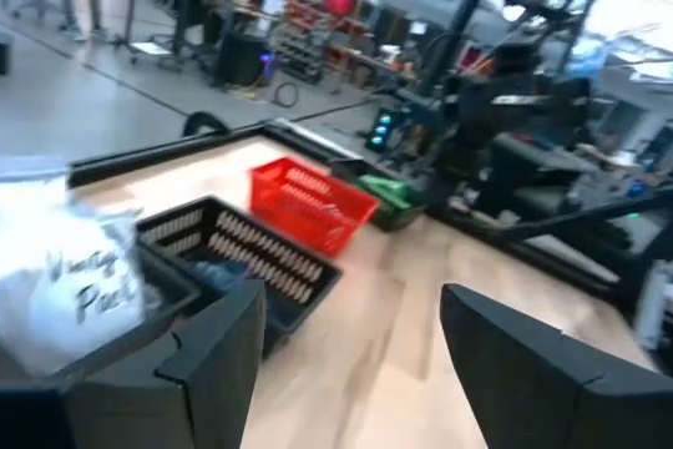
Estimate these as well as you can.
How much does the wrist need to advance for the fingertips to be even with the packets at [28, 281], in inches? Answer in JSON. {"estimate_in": 3.6}
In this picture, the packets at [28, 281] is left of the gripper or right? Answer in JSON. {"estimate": "left"}
